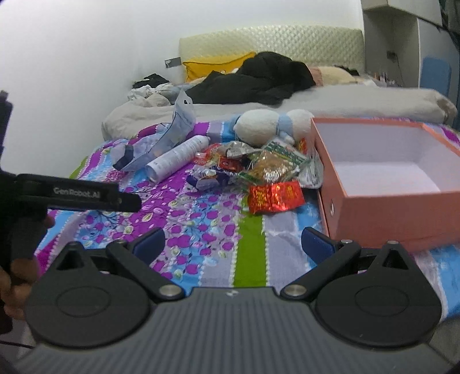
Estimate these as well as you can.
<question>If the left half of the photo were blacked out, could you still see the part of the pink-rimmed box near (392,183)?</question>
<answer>yes</answer>
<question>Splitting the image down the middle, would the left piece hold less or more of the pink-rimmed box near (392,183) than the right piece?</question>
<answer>less</answer>
